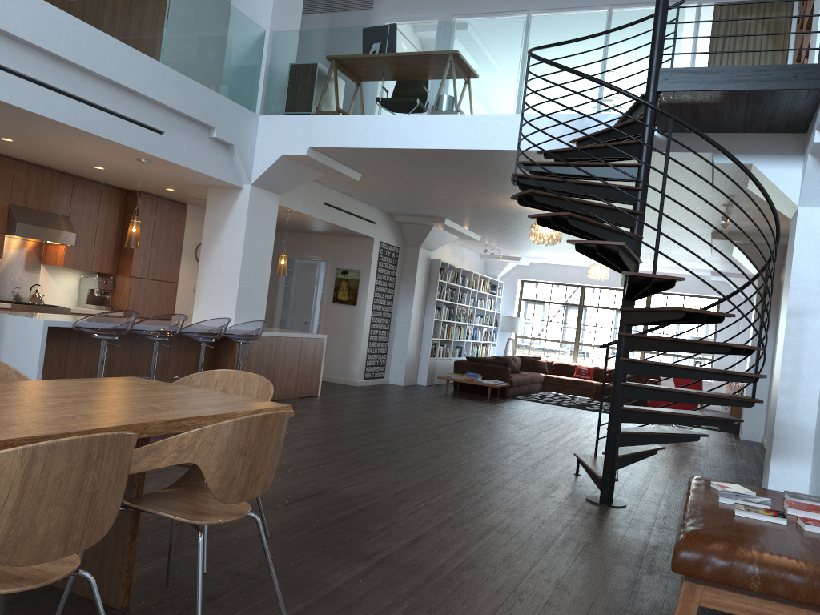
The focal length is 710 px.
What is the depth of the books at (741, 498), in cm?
373.2
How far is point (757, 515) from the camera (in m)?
3.450
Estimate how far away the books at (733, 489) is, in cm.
404.6
